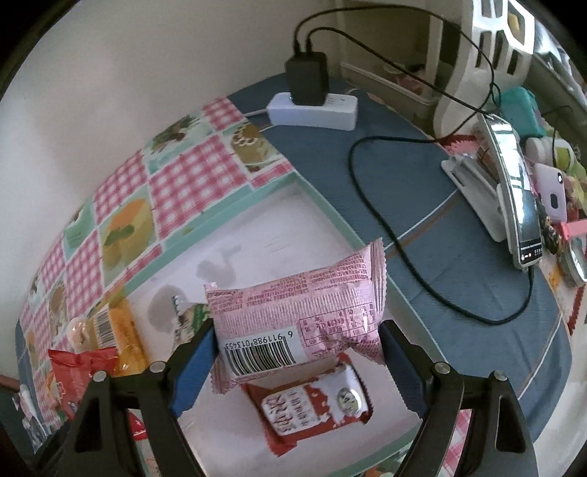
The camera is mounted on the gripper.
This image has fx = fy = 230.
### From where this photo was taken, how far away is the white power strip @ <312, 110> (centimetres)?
23.5 centimetres

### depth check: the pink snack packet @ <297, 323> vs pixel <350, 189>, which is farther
Pixel <350, 189>

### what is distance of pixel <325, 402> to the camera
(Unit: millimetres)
123 millimetres

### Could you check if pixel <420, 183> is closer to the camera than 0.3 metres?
Yep

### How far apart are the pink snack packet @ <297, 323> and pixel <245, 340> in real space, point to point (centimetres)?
2.5 centimetres

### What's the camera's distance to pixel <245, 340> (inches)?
3.7 inches

